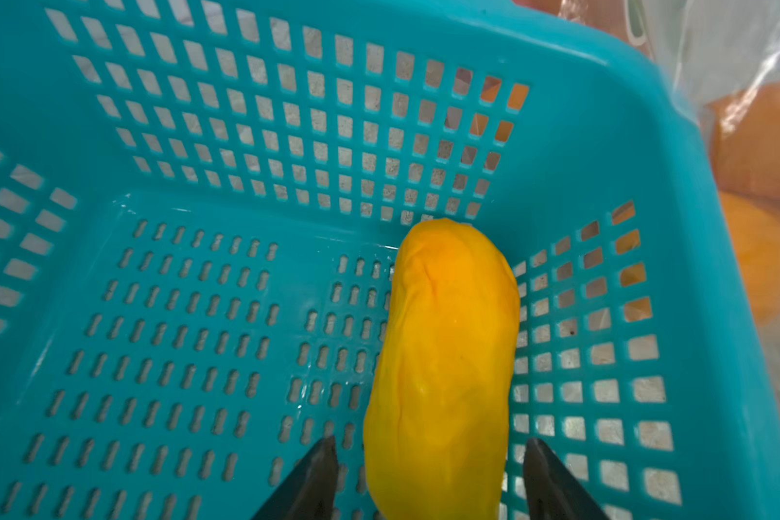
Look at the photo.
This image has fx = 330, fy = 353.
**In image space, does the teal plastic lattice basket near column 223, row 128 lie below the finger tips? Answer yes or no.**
No

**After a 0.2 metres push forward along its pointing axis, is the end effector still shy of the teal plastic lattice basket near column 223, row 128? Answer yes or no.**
No

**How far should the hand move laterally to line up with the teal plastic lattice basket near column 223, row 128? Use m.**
0.093 metres left

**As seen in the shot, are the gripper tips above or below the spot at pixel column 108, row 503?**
Above

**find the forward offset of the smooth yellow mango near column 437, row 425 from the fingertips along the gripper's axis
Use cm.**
0.9 centimetres

